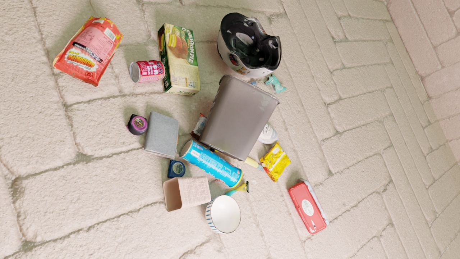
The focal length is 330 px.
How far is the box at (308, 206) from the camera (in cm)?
129.7
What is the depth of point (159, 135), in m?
0.996
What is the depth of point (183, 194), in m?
0.932
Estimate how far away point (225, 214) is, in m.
0.997
